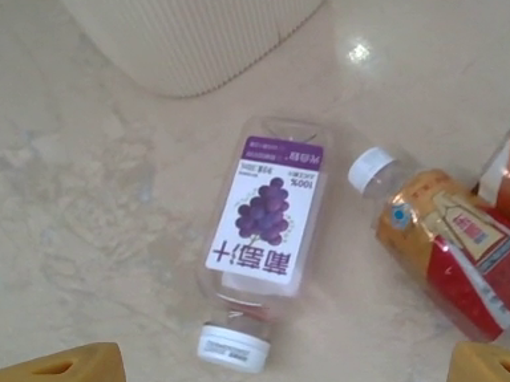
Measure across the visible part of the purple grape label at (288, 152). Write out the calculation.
Physical span ≈ 5.1 cm
Edges: (244, 146), (322, 158)
Span in pixels = sqrt((322 - 244)^2 + (158 - 146)^2) = 79 px
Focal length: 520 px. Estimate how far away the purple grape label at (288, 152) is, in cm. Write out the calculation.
Depth = focal length * physical span / span in pixels = 520 * 5.1 / 79 = 33.6 cm
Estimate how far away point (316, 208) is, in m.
0.326
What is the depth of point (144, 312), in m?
0.344
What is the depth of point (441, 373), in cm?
30.2
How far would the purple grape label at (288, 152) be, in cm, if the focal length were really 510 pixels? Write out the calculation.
Depth = focal length * physical span / span in pixels = 510 * 5.1 / 79 = 32.9 cm
